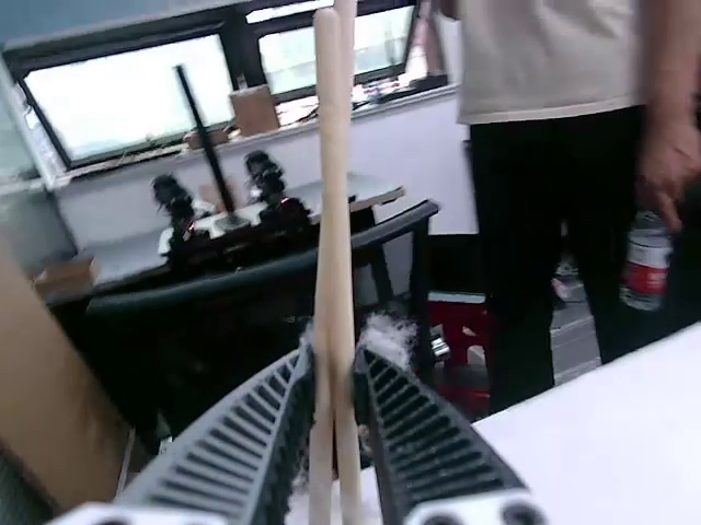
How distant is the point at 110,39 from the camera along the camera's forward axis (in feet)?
5.925

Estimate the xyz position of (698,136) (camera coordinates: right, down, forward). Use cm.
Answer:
(45.7, -16.9, 65.1)

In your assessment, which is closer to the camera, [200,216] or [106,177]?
[200,216]

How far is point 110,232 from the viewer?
6.316ft

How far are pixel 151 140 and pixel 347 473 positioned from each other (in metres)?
2.066

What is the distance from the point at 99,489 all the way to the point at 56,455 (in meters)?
0.185

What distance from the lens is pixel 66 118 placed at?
184.9 cm

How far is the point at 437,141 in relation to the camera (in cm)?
229.1

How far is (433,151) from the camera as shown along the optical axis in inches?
90.45

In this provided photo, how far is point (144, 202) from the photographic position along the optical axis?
1.937m

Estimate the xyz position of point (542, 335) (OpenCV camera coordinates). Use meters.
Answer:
(0.416, 0.155, 1.076)

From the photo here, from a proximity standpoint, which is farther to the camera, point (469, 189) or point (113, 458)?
point (469, 189)

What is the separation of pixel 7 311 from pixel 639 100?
50.97 inches

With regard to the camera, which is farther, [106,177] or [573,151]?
[106,177]

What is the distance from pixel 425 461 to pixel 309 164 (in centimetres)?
214.7

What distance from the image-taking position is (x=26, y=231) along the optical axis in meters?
1.521

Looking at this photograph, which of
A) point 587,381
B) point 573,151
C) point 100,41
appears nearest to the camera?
point 587,381

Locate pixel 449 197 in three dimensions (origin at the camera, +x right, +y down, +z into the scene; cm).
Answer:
(47.4, -32.1, 237.7)

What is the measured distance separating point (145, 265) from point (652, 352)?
1.360 meters

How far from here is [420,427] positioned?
0.096 metres

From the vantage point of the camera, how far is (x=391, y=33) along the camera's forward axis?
2264mm

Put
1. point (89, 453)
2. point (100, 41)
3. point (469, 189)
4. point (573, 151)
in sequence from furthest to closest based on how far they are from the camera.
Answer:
point (469, 189) → point (100, 41) → point (89, 453) → point (573, 151)

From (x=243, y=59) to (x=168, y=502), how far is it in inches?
87.09
